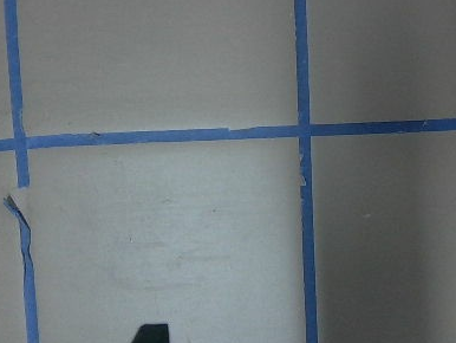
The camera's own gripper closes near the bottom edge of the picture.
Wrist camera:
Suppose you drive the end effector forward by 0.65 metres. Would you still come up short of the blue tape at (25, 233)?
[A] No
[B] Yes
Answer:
A
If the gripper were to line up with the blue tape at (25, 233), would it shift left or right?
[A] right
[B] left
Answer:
B
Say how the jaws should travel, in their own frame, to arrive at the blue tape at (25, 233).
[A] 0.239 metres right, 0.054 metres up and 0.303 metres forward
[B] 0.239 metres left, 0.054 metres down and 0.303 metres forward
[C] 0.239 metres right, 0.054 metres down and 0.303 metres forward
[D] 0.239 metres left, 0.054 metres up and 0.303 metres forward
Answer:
B
